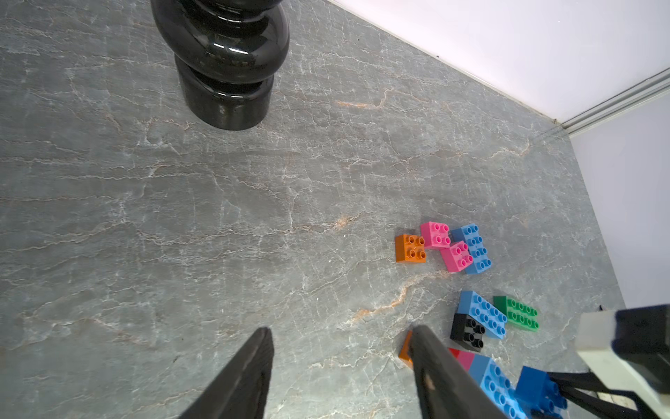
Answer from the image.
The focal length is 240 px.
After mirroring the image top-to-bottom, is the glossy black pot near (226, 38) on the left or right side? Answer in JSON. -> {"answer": "left"}
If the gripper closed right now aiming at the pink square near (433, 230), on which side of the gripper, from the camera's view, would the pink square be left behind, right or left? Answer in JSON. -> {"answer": "right"}
